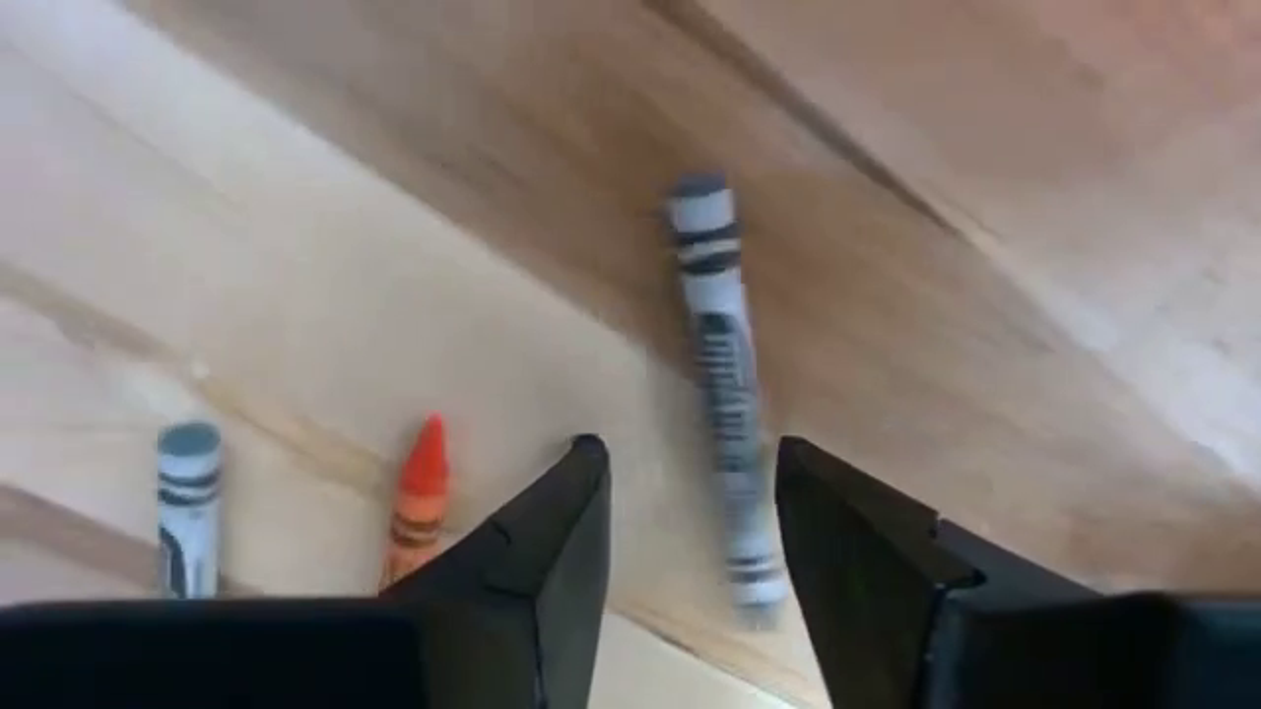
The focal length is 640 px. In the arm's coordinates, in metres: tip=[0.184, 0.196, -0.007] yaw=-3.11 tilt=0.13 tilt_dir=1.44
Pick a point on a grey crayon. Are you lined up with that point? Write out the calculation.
Grey crayon: pixel (720, 412)
Where the gripper would land: (704, 447)
Error right in the picture ~ 0.003 m
Error up in the picture ~ 0.007 m
Picture right, in the arm's axes = (cos(yaw), sin(yaw)) = (cos(-3.11), sin(-3.11)) = (-1.000, -0.032)
Picture up, in the arm's axes = (-sin(yaw), cos(yaw)) = (0.032, -1.000)
Move = error right * picture right + error up * picture up = 0.003 * (-1.000, -0.032) + 0.007 * (0.032, -1.000) = (-0.003, -0.007) m
Goal = tip + move = (0.184, 0.196) + (-0.003, -0.007) = (0.181, 0.189) m
Length of the move = sqrt((-0.003)**2 + (-0.007)**2) = 0.008 m
Lined up (within 0.02 m)? 0.008 < 0.02, so yes
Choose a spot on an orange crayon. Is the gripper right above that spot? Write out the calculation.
Orange crayon: pixel (420, 501)
Where the gripper would land: (704, 447)
Error right in the picture ~ -0.048 m
Error up in the picture ~ -0.006 m
Picture right, in the arm's axes = (cos(yaw), sin(yaw)) = (cos(-3.11), sin(-3.11)) = (-1.000, -0.032)
Picture up, in the arm's axes = (-sin(yaw), cos(yaw)) = (0.032, -1.000)
Move = error right * picture right + error up * picture up = -0.048 * (-1.000, -0.032) + (-0.006) * (0.032, -1.000) = (0.048, 0.008) m
Goal = tip + move = (0.184, 0.196) + (0.048, 0.008) = (0.232, 0.204) m
Length of the move = sqrt(0.048**2 + 0.008**2) = 0.049 m
Lined up (within 0.02 m)? 0.049 >= 0.02, so no
